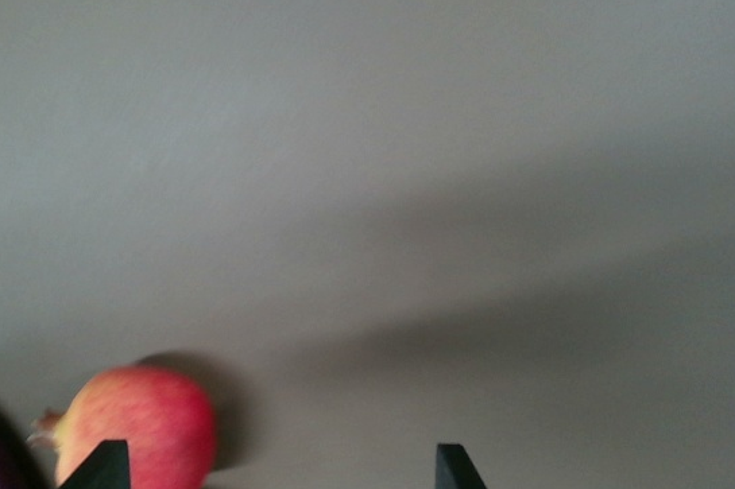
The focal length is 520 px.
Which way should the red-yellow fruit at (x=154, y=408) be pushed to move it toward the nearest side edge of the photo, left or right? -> left
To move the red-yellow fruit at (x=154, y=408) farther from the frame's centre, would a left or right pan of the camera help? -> right
